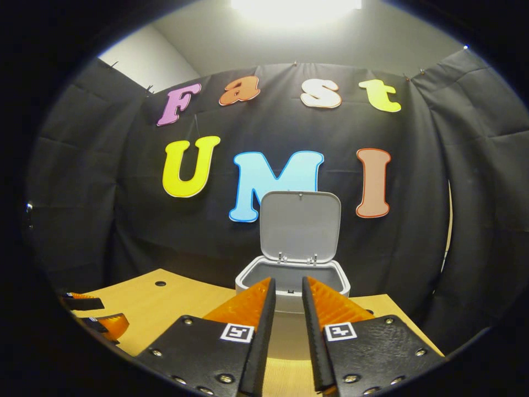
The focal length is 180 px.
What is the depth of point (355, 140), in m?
0.621
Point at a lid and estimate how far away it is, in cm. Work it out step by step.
Location: (300, 214)
Opposite edges: (259, 226), (338, 227)
Span in the image = √((338 − 259)² + (227 − 226)²) = 79 px
True span ≈ 19.7 cm
Depth = focal length × true span ÷ span in the image = 180 × 19.7 ÷ 79 = 44.9 cm
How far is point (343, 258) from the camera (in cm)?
64.1
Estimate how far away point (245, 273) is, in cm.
33.1
